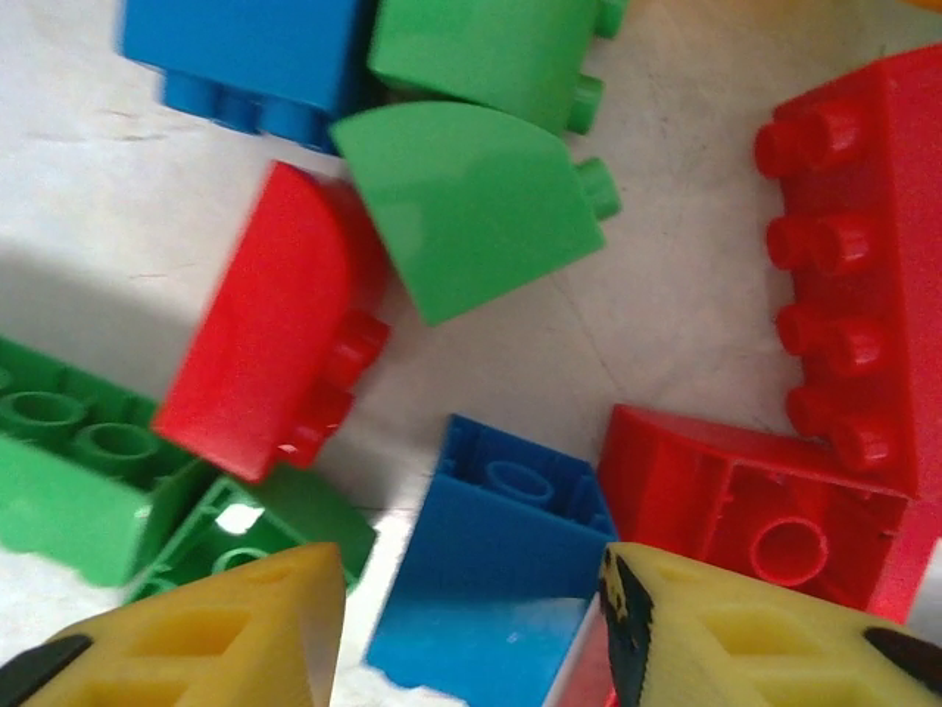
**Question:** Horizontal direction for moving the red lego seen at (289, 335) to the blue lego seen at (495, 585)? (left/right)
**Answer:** Right.

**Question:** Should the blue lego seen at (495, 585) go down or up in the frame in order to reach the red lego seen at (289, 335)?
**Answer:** Up.

